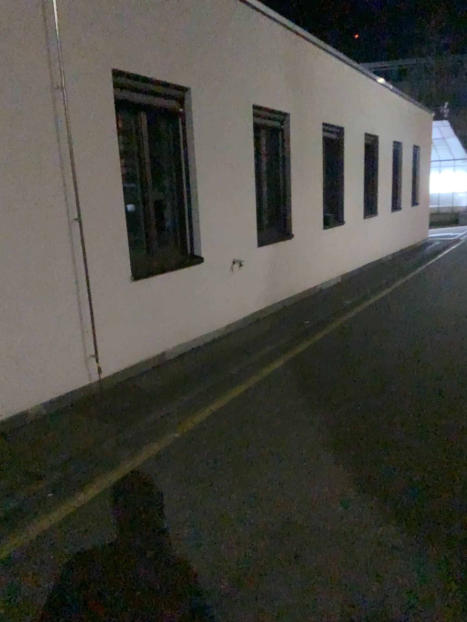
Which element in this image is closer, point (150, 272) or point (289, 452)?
point (289, 452)

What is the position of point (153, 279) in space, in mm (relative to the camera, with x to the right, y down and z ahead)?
(-743, -232, 4848)

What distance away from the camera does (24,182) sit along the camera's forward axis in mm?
3504

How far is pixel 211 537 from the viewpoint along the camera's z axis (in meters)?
2.43

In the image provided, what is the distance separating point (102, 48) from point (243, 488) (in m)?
3.43

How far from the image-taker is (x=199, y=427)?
12.0 feet

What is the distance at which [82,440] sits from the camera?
344cm

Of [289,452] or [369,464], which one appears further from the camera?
[289,452]

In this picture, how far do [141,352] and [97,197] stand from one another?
146cm

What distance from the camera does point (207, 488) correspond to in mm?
2855

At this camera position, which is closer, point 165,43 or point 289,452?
point 289,452

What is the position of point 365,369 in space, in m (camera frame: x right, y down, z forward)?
(1.19, 0.59, 4.64)

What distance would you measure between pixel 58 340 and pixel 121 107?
2.14 meters

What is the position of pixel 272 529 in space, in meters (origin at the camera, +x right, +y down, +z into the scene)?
(0.19, 1.07, 2.45)

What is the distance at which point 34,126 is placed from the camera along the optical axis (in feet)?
11.6

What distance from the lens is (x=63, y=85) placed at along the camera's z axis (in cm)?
375

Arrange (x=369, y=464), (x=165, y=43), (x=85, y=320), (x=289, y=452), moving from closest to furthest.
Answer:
1. (x=369, y=464)
2. (x=289, y=452)
3. (x=85, y=320)
4. (x=165, y=43)

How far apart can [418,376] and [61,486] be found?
295 cm

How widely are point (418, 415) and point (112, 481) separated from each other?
211 centimetres

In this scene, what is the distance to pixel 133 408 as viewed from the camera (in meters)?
3.97

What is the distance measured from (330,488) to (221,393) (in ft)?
5.37

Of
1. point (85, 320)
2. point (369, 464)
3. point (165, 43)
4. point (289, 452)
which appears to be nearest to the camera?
point (369, 464)

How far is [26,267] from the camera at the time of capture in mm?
3588
